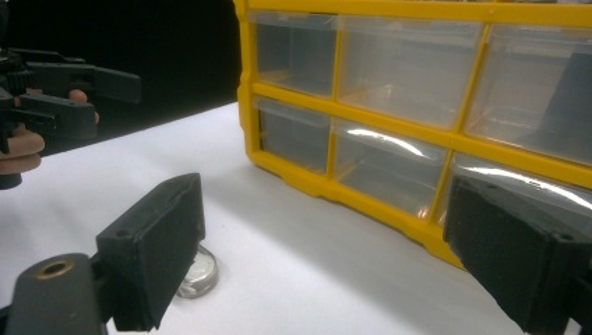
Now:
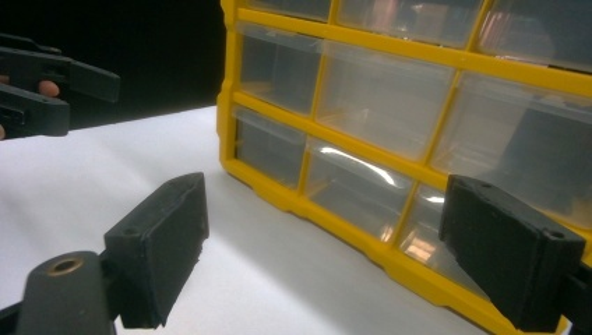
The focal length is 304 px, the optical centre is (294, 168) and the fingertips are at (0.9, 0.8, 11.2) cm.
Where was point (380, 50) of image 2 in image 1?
[398, 16]
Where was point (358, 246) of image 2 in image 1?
[394, 225]
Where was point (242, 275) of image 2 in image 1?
[276, 262]
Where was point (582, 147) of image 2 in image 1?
out of view
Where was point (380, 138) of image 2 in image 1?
[407, 111]
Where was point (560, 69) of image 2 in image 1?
out of view
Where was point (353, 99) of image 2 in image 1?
[375, 75]
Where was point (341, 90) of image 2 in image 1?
[361, 66]
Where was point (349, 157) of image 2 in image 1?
[377, 134]
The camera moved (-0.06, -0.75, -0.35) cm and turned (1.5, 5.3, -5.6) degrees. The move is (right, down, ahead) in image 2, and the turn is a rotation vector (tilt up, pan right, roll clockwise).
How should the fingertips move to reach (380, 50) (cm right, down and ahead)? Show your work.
In image 1: (398, 16)
Lens distortion: small, but the point shifts too little to triangulate reliably
Estimated depth: about 25.2 cm
Right of the camera = (x - centre x) * depth / focal length = (380 - 294) * 25.2 / 304 = 7.1 cm
Down from the camera = (y - centre y) * depth / focal length = (50 - 168) * 25.2 / 304 = -9.8 cm
From the fingertips = (right, down, depth) - fingertips = (7.1, -9.8, 25.2) - (0.9, 0.8, 11.2) = (6.2, -10.6, 14.0) cm
Between the fingers? no
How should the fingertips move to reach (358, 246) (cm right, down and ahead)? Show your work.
In image 1: (394, 225)
Lens distortion: small
Without the rotation = (394, 225) rotated by (-1.5, -5.3, 5.6) degrees = (358, 240)
Parallax in y = 240 - 246 = -6 px, too small to triangulate
Estimated depth: about 32.1 cm
Right of the camera = (x - centre x) * depth / focal length = (358 - 294) * 32.1 / 304 = 6.8 cm
Down from the camera = (y - centre y) * depth / focal length = (246 - 168) * 32.1 / 304 = 8.2 cm
From the fingertips = (right, down, depth) - fingertips = (6.8, 8.2, 32.1) - (0.9, 0.8, 11.2) = (5.9, 7.4, 20.9) cm
Between the fingers? no
